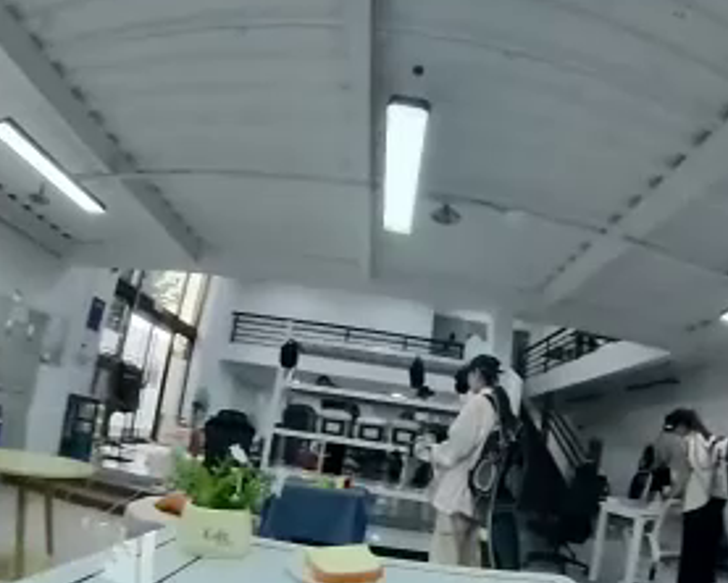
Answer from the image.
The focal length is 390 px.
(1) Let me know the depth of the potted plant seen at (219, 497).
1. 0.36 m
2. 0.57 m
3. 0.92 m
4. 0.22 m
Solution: 2. 0.57 m
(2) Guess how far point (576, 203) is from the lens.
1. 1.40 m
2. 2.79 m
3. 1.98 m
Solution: 2. 2.79 m
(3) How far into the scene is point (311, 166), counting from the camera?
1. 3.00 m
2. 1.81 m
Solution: 1. 3.00 m
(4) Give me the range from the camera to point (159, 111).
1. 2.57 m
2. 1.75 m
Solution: 1. 2.57 m
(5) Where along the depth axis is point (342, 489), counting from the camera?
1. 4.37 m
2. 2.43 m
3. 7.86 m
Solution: 2. 2.43 m
